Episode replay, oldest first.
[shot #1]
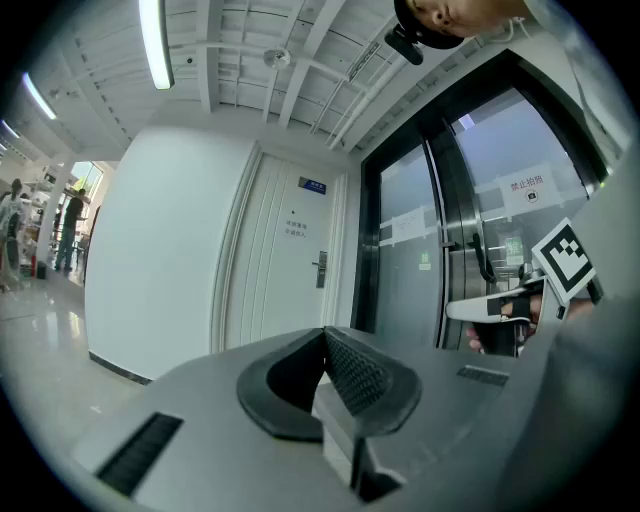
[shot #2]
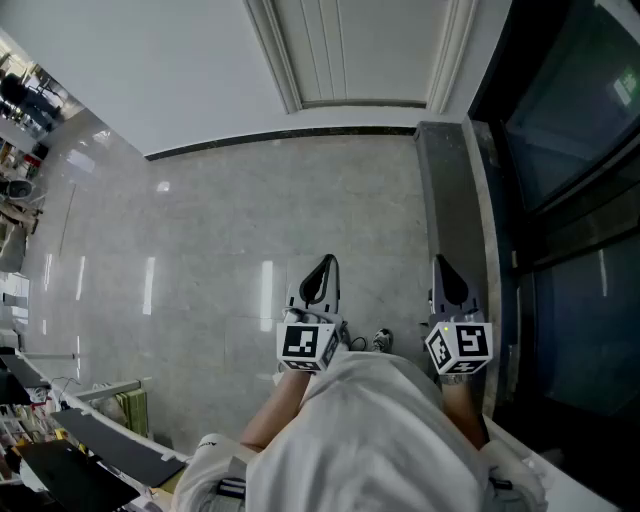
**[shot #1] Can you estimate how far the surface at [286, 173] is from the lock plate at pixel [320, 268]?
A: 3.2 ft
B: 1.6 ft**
A

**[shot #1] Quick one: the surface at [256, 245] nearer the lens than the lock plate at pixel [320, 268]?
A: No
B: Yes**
B

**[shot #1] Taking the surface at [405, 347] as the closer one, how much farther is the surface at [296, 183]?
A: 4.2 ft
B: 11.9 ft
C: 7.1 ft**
A

